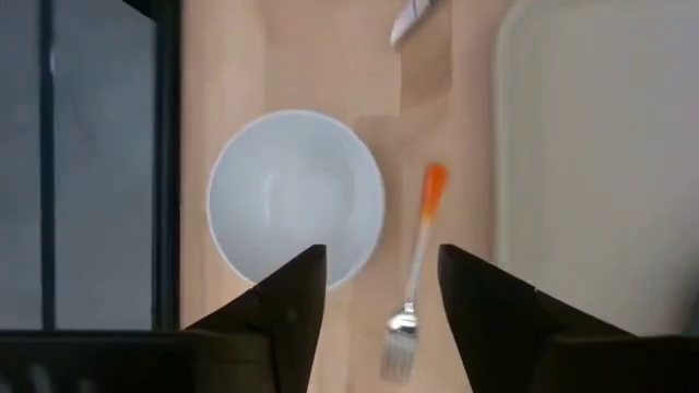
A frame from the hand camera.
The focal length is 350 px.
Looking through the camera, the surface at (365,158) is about 0.309 m away.
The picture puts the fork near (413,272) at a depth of 0.328 m.
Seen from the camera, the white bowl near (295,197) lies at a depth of 0.352 m.
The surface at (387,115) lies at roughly 0.338 m from the camera.
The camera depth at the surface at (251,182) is 0.345 m.
